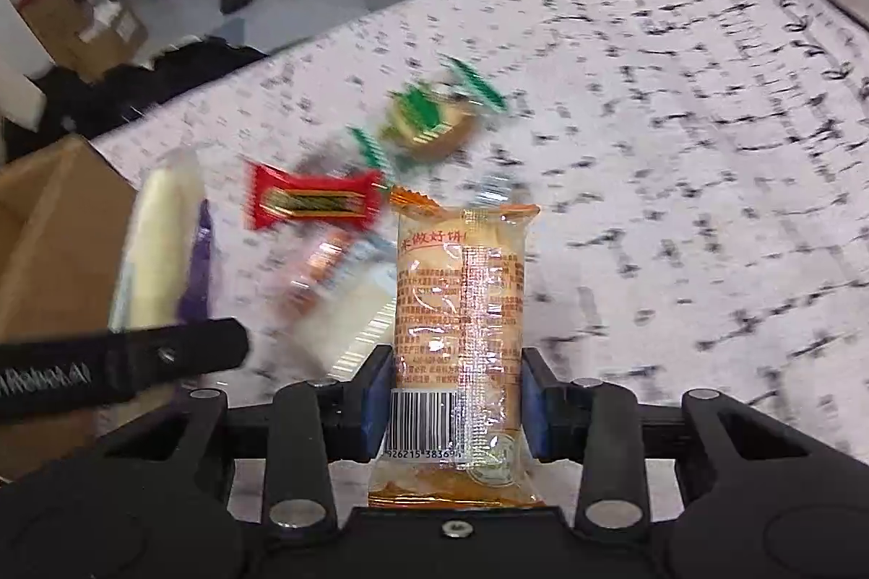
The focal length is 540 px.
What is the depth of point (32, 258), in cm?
22.1
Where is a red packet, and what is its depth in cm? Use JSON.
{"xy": [279, 194], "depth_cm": 26.3}
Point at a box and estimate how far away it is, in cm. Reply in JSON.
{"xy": [38, 256], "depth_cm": 22.5}
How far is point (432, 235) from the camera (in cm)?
15.2
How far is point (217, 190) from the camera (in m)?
0.352
